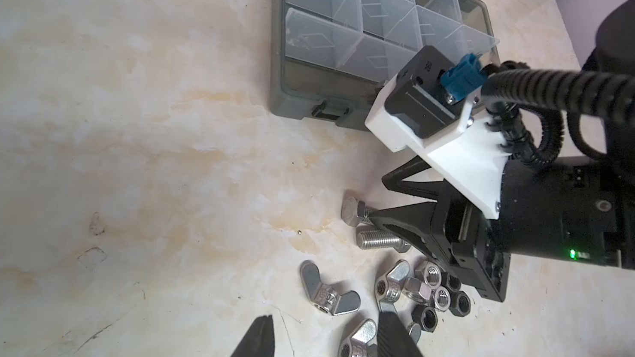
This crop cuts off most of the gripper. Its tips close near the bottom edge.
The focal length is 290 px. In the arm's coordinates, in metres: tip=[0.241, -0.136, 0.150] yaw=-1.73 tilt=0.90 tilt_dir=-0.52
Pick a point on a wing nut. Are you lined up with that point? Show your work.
Wing nut: pixel (354, 351)
Going straight down, the gripper lands at: (243, 305)
Offset right in the image ≈ 0.086 m
Offset up in the image ≈ -0.033 m
Image right, in the arm's axes = (cos(yaw), sin(yaw)) = (cos(-1.73), sin(-1.73)) = (-0.159, -0.987)
Image up, in the arm's axes = (-sin(yaw), cos(yaw)) = (0.987, -0.159)
Move = offset right × image right + offset up × image up = 0.086 × (-0.159, -0.987) + (-0.033) × (0.987, -0.159) = (-0.046, -0.080) m
New position = tip + move = (0.241, -0.136) + (-0.046, -0.080) = (0.195, -0.216) m
Distance to move = √((-0.046)² + (-0.080)²) = 0.092 m
Lined up (within 0.02 m)? 0.092 ≥ 0.02, so no
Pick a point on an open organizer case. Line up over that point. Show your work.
Open organizer case: pixel (279, 101)
Going straight down, the gripper lands at: (243, 305)
Offset right in the image ≈ 0.011 m
Offset up in the image ≈ 0.149 m
Image right, in the arm's axes = (cos(yaw), sin(yaw)) = (cos(-1.73), sin(-1.73)) = (-0.159, -0.987)
Image up, in the arm's axes = (-sin(yaw), cos(yaw)) = (0.987, -0.159)
Move = offset right × image right + offset up × image up = 0.011 × (-0.159, -0.987) + 0.149 × (0.987, -0.159) = (0.145, -0.035) m
New position = tip + move = (0.241, -0.136) + (0.145, -0.035) = (0.386, -0.171) m
Distance to move = √(0.145² + (-0.035)²) = 0.149 m
Lined up before the move (within 0.02 m)? 0.149 ≥ 0.02, so no
